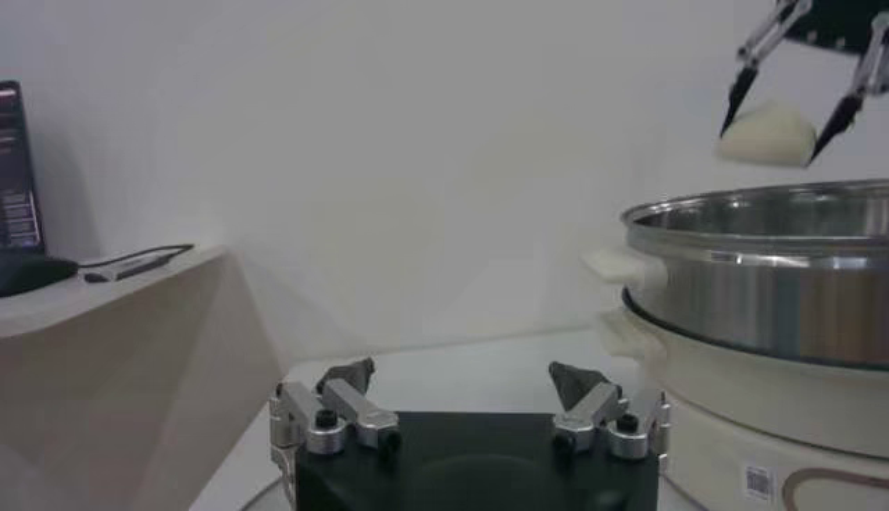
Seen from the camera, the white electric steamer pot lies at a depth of 275mm.
